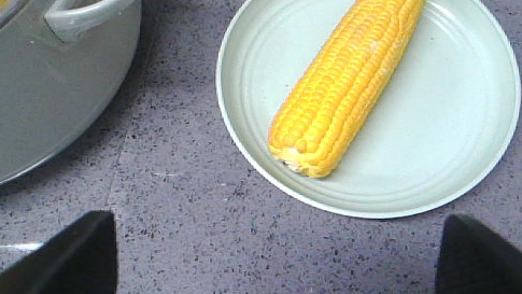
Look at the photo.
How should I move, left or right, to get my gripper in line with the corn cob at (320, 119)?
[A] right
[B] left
A
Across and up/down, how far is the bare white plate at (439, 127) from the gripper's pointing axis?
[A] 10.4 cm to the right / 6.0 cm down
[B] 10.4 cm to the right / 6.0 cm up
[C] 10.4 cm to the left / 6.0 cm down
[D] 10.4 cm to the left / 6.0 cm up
A
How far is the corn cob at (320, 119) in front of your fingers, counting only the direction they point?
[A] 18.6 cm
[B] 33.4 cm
A
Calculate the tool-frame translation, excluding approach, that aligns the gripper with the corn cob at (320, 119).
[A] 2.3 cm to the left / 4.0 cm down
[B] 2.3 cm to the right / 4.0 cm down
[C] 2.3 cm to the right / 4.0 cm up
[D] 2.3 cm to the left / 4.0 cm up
B
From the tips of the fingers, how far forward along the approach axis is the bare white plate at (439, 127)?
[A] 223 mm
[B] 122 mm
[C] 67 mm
A
